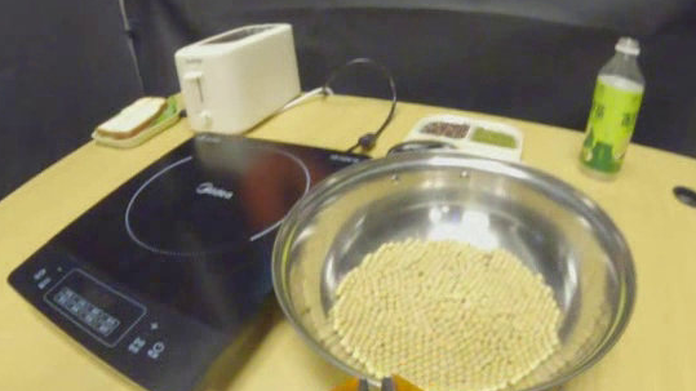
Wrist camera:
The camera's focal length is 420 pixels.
Operator: How far back from the lens is the spot at (x=633, y=167)? Give it in inches.
Robot: 20.2
Operator: the spot at (x=633, y=18) vs the spot at (x=369, y=318), which is further away
Robot: spot at (x=633, y=18)
Operator: Where along the depth axis is the spot at (x=332, y=190), counting from the camera? Give it in inches.
Robot: 14.1
